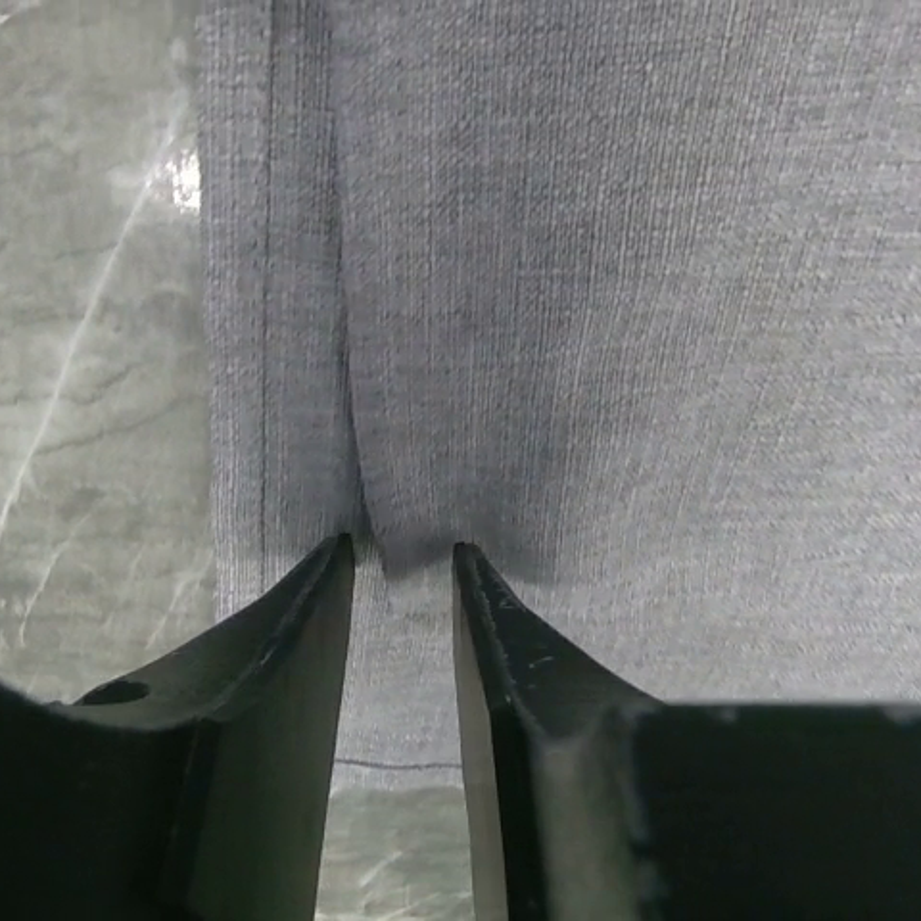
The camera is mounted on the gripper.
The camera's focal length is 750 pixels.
remaining fingertip advance to the cloth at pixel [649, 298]? Answer in cm.
Approximately 1.8 cm.

is it lined up with the cloth within 3 cm or not
No.

